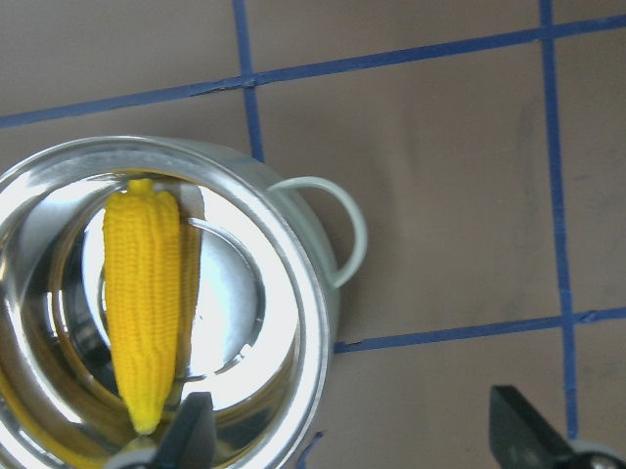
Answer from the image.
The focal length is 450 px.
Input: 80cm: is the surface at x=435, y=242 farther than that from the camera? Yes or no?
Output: No
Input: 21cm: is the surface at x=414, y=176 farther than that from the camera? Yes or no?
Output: Yes
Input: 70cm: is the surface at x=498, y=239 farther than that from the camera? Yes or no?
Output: No
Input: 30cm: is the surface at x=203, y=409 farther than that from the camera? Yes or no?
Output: No
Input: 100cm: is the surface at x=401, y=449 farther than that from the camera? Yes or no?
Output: No
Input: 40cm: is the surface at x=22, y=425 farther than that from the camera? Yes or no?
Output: No
